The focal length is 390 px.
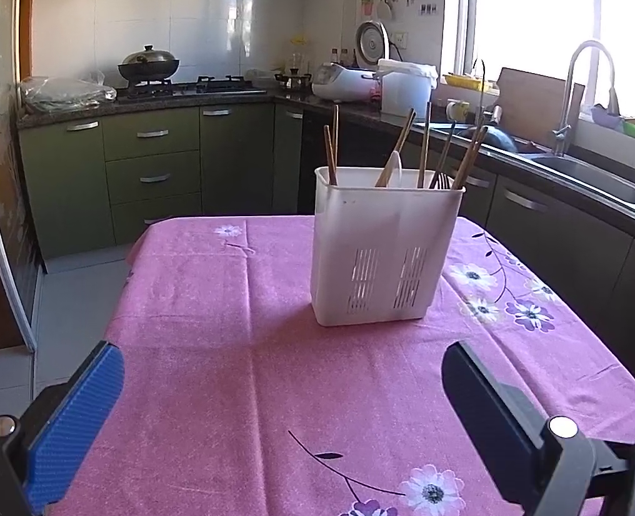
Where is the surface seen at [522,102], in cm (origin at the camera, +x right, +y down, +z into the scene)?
(81.7, -59.0, 126.1)

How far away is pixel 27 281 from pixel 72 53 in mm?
1281

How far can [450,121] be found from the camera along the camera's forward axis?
57.12 inches

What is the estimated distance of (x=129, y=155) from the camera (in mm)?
1587

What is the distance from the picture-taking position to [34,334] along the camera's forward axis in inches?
46.91

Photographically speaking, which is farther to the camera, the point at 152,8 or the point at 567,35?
the point at 152,8

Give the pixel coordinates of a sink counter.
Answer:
(592, 180)

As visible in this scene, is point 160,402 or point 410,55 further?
point 410,55

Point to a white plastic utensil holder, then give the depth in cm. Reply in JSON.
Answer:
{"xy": [382, 249], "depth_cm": 36.9}

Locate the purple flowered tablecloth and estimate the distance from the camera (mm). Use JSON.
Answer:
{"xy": [260, 393], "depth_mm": 320}

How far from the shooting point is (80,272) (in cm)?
165.4

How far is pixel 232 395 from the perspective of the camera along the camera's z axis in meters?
0.314

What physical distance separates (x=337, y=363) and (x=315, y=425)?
3.08 inches

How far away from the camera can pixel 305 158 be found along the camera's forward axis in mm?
1730

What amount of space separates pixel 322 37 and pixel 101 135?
1436mm

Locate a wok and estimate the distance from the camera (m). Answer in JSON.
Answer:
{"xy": [149, 68], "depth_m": 1.574}

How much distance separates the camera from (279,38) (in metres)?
2.209

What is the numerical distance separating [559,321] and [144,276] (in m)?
0.549

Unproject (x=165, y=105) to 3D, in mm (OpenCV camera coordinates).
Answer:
(-688, -696, 1562)

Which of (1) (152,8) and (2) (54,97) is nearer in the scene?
(2) (54,97)

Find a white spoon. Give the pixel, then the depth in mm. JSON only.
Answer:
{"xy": [393, 168], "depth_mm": 382}

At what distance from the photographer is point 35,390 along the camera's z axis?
100.4cm
